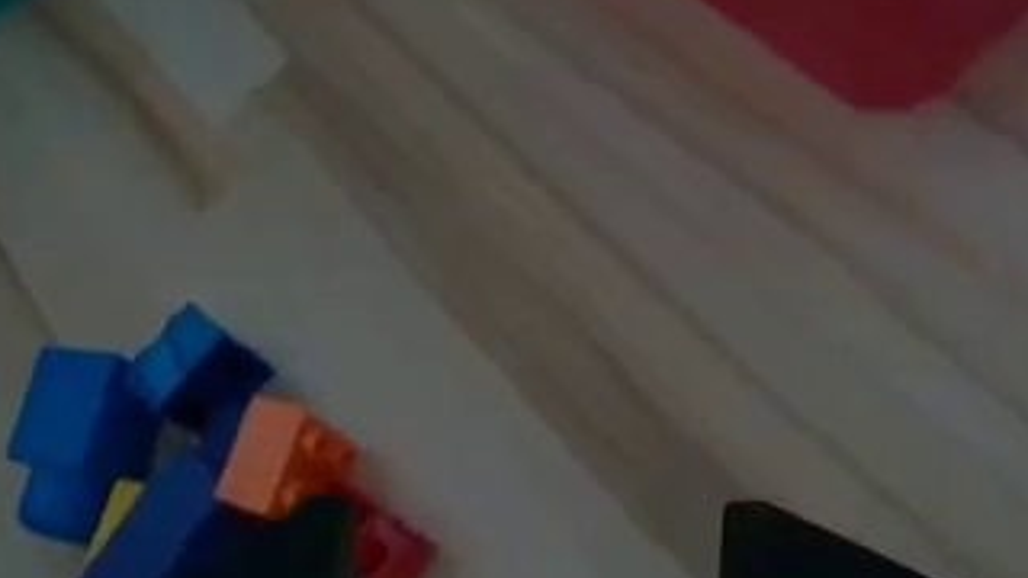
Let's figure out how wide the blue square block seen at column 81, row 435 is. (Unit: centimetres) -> Roughly 4.2 centimetres.
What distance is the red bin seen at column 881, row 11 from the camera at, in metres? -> 0.244 metres from the camera.
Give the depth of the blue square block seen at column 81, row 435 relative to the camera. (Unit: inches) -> About 12.6 inches from the camera.
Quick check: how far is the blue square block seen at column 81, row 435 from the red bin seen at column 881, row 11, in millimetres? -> roughly 250 millimetres
